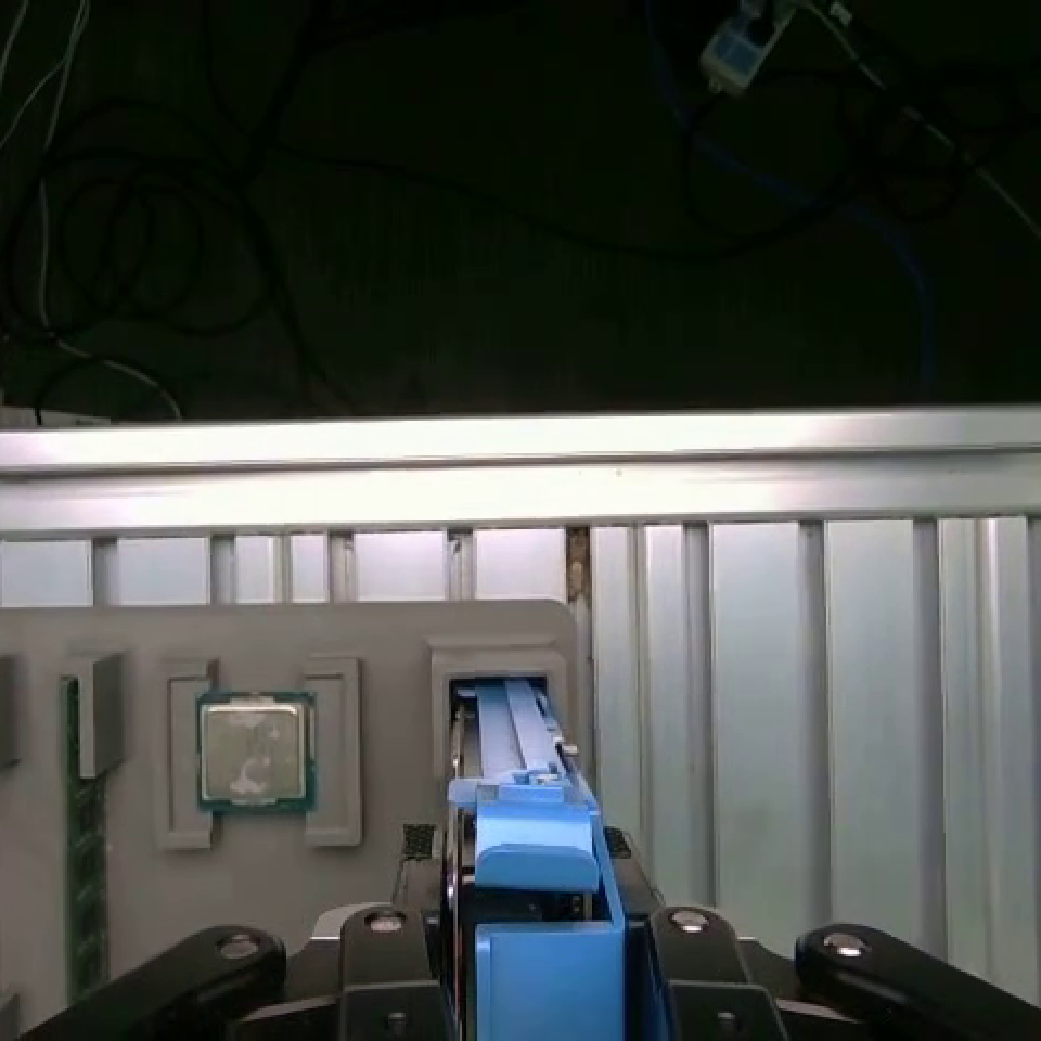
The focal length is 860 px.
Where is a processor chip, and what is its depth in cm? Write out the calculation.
Position in the image: (254, 753)
Endpoints: (199, 753), (314, 751)
Size in the image = √((314 - 199)² + (753 - 751)²) = 115 px
True size ≈ 3.6 cm
Depth = focal length × true size / size in the image = 860 × 3.6 / 115 = 26.9 cm
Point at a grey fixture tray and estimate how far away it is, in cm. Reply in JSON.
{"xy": [259, 643], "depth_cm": 27.7}
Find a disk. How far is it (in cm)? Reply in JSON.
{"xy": [510, 736], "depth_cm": 19.9}
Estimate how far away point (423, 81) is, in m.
1.12
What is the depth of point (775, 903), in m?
0.29
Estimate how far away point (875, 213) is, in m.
1.14
